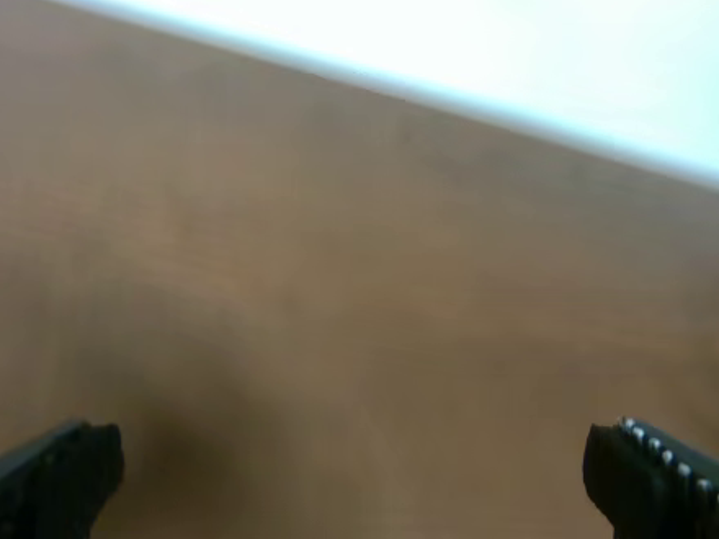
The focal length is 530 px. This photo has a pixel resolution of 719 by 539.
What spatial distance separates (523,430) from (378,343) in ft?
0.368

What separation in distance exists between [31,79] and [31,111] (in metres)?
0.040

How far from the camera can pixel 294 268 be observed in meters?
0.370

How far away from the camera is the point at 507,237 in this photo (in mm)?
494

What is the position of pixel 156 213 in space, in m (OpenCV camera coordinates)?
(-0.137, -0.038, 0.355)

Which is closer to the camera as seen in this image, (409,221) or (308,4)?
(409,221)

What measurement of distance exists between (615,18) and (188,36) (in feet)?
1.551

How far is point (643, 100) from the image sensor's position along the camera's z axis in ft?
2.268

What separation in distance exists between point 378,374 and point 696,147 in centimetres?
68.5

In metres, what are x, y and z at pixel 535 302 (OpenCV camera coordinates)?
(0.147, 0.028, 0.446)

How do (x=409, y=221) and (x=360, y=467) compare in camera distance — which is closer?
(x=360, y=467)

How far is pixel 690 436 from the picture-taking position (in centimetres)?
40.9

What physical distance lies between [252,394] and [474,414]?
145 mm

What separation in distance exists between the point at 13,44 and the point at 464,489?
0.464 meters

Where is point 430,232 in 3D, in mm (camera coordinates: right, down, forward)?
(61, -31, 455)

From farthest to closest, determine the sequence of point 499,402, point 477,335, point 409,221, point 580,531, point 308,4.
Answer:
point 308,4, point 409,221, point 477,335, point 499,402, point 580,531

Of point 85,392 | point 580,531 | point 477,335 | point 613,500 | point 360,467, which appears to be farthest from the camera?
point 477,335

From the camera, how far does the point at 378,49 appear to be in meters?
0.592

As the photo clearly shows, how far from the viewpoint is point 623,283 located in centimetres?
51.8

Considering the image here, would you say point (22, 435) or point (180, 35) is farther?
point (180, 35)

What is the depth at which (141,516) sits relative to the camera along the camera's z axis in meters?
0.238

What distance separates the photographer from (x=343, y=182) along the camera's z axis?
18.00 inches

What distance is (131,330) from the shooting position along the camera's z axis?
0.293 m
